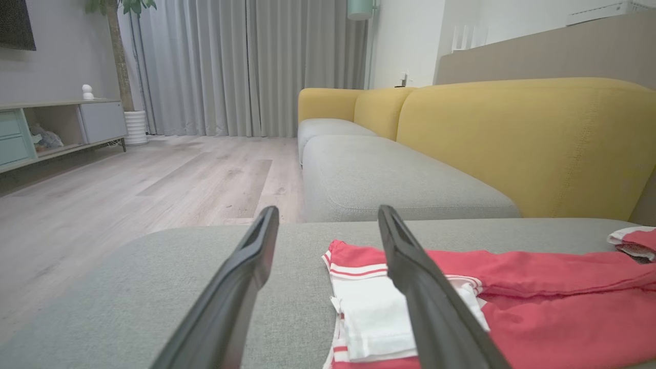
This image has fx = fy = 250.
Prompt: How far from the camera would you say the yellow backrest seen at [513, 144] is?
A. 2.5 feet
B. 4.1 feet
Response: A

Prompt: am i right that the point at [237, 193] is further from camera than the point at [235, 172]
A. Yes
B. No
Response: B

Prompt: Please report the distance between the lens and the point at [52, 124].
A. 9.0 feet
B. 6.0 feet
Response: B

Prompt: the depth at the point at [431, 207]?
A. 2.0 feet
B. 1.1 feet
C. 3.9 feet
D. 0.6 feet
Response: A

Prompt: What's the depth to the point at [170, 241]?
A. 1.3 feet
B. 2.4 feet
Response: A

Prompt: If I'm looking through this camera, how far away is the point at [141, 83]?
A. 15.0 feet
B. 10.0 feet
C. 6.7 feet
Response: B

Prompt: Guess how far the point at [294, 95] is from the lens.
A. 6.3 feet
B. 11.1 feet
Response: B

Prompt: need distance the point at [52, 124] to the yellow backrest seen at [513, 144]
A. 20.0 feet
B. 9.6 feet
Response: B

